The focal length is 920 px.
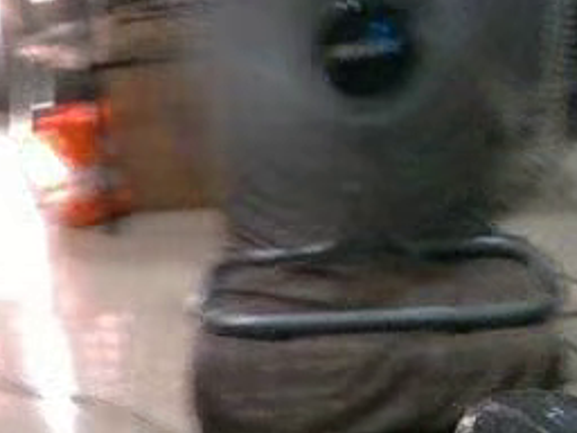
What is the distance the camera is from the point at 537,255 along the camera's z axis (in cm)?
111.1

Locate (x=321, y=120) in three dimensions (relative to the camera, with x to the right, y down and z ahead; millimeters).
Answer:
(30, -94, 962)

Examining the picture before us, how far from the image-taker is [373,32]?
944 mm

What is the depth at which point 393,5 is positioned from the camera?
3.115 feet

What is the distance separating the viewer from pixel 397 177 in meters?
1.069

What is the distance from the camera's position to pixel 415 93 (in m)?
0.950

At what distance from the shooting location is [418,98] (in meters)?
0.954

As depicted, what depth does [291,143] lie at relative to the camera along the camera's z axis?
1.023 metres

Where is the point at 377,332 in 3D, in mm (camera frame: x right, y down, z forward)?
(90, 120, 964)

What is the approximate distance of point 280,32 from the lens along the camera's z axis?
96.3cm

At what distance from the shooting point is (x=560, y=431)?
88 mm
